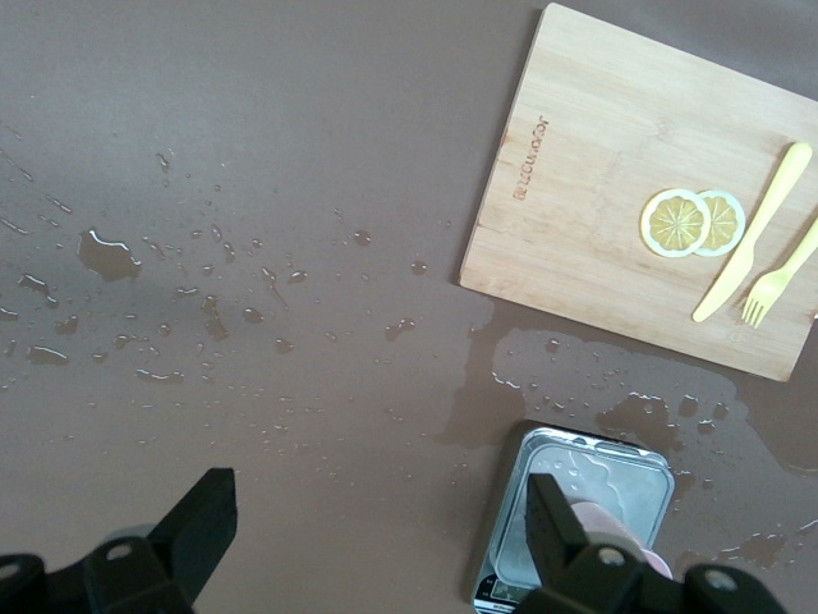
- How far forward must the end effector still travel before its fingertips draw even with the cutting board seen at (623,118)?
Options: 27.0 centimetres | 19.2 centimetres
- 27.0 centimetres
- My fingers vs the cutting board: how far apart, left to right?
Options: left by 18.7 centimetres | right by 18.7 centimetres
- right by 18.7 centimetres
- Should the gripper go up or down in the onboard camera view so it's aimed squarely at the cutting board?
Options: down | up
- up
